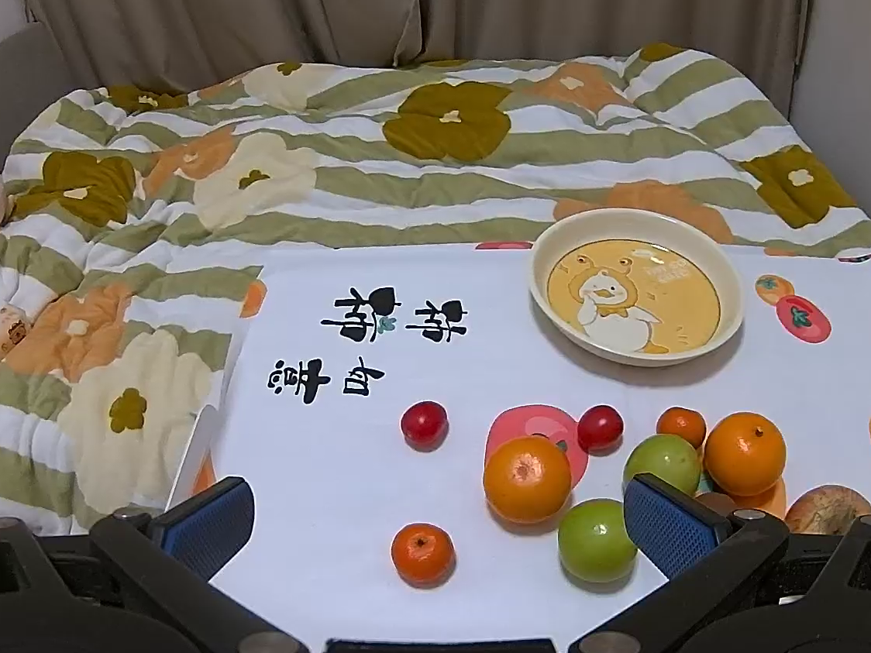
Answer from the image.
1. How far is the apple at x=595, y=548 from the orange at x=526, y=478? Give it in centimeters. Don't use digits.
Six centimetres.
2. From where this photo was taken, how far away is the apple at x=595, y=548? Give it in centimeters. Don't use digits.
Thirty-two centimetres.
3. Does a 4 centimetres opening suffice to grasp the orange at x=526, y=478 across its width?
No.
